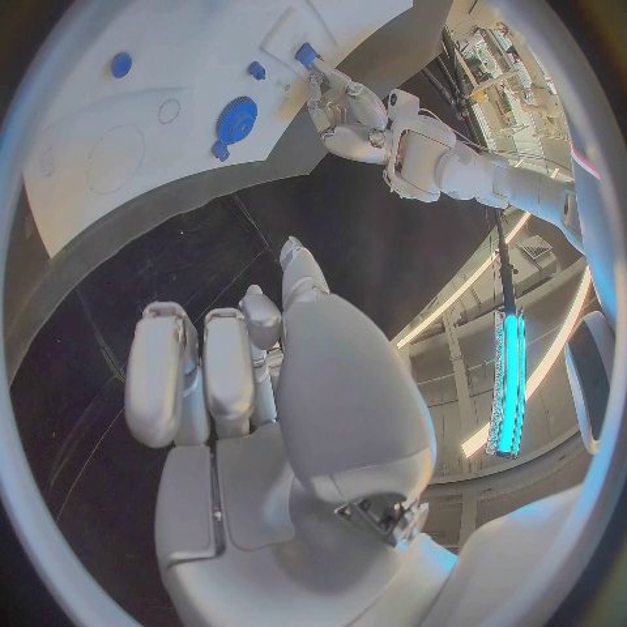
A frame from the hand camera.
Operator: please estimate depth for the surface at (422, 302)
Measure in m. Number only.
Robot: 1.006
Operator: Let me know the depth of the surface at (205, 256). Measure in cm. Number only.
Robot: 74.1
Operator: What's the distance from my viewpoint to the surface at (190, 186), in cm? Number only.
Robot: 21.7
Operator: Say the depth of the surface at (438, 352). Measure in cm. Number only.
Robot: 232.9
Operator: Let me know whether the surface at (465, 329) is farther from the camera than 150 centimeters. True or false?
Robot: true
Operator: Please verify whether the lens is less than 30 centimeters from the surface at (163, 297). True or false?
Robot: false
